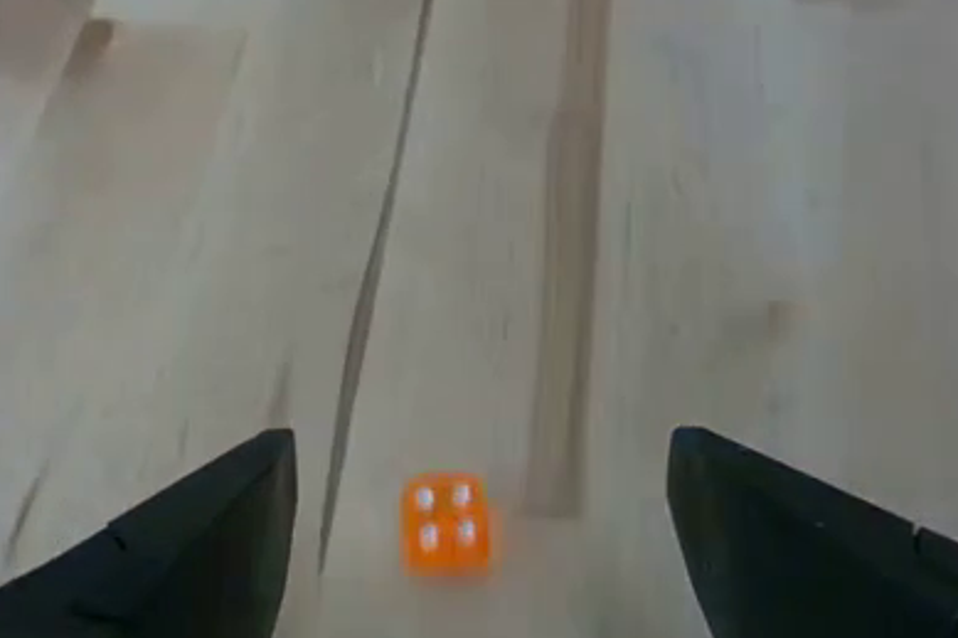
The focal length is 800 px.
width check, the small orange die at (x=444, y=508) vs 3 centimetres: is it wider
=> no
Give the depth of the small orange die at (x=444, y=508) relative to the camera. I need it in centimeters. Round it.
=> 14 centimetres
